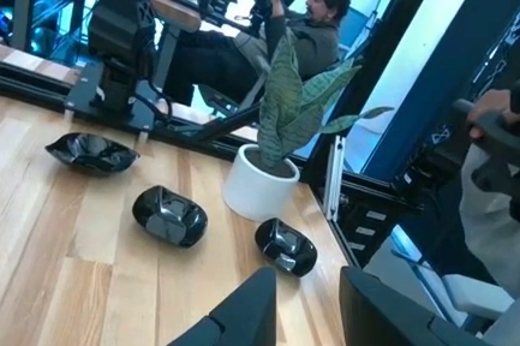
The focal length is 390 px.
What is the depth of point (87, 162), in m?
0.461
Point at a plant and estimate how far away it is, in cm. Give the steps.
Pixel: (298, 101)
Edges: (278, 46), (322, 132)
Size in the image = √((322 − 278)² + (132 − 46)²) = 97 px
True size ≈ 12.1 cm
Distance from the camera = focal length × true size / size in the image = 390 × 12.1 / 97 = 48.6 cm
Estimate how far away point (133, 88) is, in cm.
58.2
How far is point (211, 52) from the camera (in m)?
2.085
